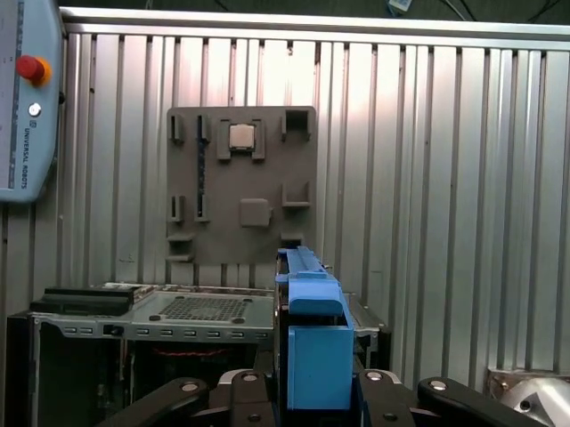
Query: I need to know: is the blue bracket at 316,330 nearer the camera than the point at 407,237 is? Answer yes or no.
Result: yes
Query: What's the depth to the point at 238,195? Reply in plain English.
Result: I'd estimate 49.3 cm.
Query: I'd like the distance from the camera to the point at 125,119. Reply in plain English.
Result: 50.1 cm or so.
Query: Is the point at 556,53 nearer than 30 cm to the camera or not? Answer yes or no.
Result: no
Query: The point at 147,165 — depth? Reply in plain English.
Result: Around 50.1 cm.
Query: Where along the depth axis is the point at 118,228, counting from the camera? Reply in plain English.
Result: Somewhere near 50.2 cm.
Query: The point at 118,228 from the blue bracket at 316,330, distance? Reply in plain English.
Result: Roughly 46.1 cm.
